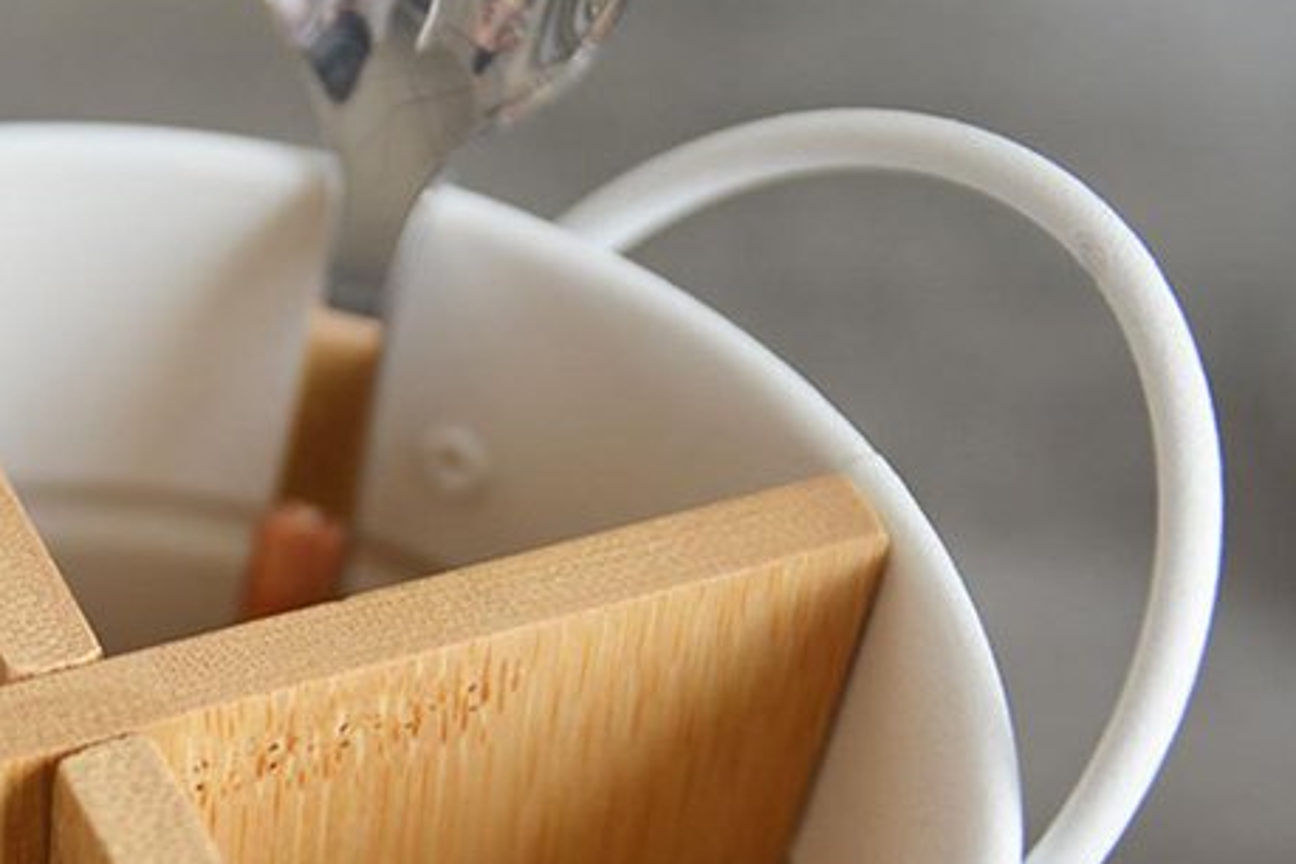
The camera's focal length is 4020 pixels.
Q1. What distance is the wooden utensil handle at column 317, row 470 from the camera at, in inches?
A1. 13.7

